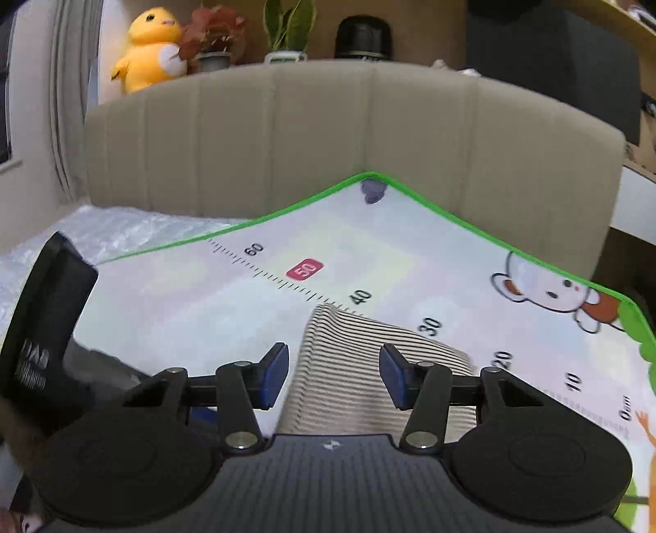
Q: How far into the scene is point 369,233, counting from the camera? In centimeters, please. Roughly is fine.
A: About 52 cm.
